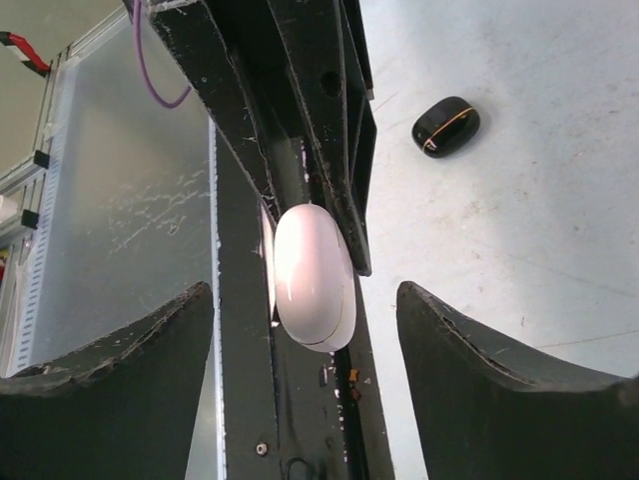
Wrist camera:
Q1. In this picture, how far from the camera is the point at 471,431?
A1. about 0.082 meters

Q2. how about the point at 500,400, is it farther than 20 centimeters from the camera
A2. no

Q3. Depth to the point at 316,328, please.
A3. about 0.146 meters

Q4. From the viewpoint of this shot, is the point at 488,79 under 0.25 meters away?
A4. no

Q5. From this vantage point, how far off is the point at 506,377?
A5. about 0.071 meters

